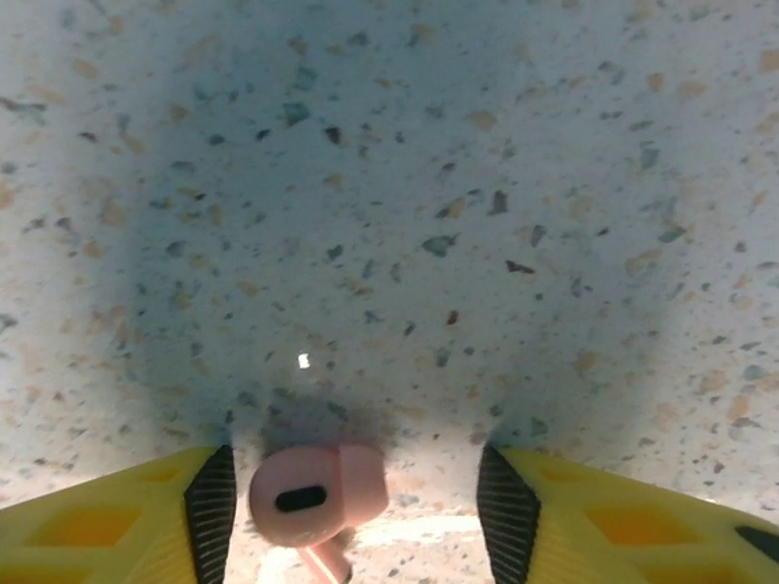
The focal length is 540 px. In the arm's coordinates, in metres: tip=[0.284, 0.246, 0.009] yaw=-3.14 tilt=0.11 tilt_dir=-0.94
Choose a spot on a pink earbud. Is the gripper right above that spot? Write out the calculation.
Pink earbud: pixel (310, 491)
Where the gripper would land: (357, 474)
Error right in the image: about -0.008 m
Error up in the image: about 0.003 m
Image right, in the arm's axes = (cos(yaw), sin(yaw)) = (cos(-3.14), sin(-3.14)) = (-1.000, -0.002)
Image up, in the arm's axes = (-sin(yaw), cos(yaw)) = (0.002, -1.000)
Move = error right * image right + error up * image up = -0.008 * (-1.000, -0.002) + 0.003 * (0.002, -1.000) = (0.008, -0.003) m
Goal = tip + move = (0.284, 0.246) + (0.008, -0.003) = (0.292, 0.243) m
Length of the move = sqrt(0.008^2 + (-0.003)^2) = 0.009 m
Lined up (within 0.02 m)? 0.009 < 0.02, so yes
